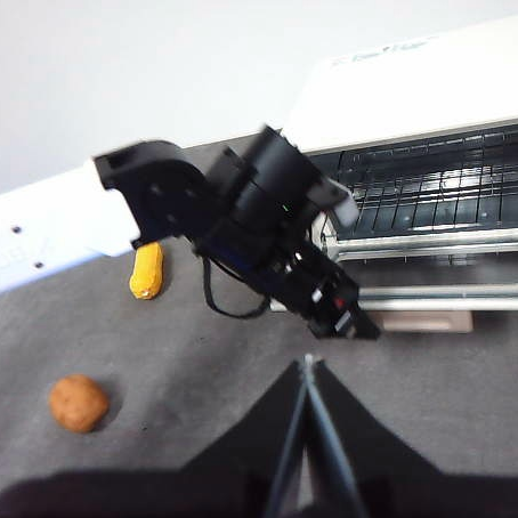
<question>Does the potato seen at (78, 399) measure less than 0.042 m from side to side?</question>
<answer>no</answer>
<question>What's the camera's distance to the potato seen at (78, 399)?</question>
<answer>0.629 m</answer>
